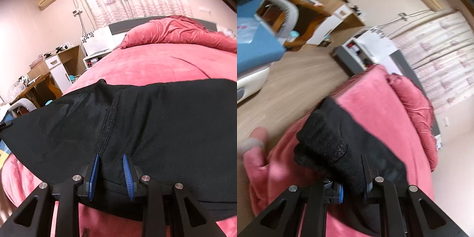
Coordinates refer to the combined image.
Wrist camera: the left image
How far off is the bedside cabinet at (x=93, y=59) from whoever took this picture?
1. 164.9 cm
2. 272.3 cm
1
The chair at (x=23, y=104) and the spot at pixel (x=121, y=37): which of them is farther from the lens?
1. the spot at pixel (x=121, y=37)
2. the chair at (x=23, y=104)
1
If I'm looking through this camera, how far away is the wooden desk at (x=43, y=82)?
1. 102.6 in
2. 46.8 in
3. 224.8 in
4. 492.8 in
2
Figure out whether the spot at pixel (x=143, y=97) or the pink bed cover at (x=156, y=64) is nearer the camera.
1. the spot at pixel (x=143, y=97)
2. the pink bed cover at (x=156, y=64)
1
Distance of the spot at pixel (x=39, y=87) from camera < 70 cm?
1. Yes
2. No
2
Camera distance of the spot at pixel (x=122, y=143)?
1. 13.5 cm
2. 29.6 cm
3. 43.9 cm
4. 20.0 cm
1
